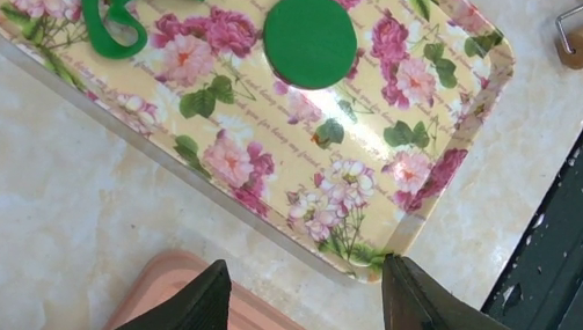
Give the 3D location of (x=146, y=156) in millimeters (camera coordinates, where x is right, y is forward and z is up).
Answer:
(-88, 312, 4)

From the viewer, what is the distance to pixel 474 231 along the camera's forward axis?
37.3cm

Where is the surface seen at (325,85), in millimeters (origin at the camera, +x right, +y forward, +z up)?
(23, 338, 53)

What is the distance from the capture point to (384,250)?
1.138 ft

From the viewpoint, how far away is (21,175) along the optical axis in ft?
0.959

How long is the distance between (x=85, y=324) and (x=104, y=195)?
3.06 inches

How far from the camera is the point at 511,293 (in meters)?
0.377

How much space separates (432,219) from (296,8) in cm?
17.6

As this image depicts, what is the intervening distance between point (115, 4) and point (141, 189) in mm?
110

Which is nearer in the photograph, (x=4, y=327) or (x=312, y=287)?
(x=4, y=327)

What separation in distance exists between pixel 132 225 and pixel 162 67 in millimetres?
98

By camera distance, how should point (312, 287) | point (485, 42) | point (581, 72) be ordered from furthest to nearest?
point (581, 72)
point (485, 42)
point (312, 287)

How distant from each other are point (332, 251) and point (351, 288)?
32 mm

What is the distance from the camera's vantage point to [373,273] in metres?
0.336

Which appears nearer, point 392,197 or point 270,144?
point 270,144

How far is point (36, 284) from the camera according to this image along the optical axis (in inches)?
11.40

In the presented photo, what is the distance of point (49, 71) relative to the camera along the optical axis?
0.986 ft

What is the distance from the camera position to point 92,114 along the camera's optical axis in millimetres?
306

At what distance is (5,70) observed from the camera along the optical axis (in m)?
0.295

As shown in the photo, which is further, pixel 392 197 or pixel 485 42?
pixel 485 42

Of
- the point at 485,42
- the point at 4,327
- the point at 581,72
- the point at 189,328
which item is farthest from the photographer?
the point at 581,72

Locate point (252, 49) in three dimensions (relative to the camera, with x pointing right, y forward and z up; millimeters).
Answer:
(-25, 330, 74)

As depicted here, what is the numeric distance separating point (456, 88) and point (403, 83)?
0.044 metres
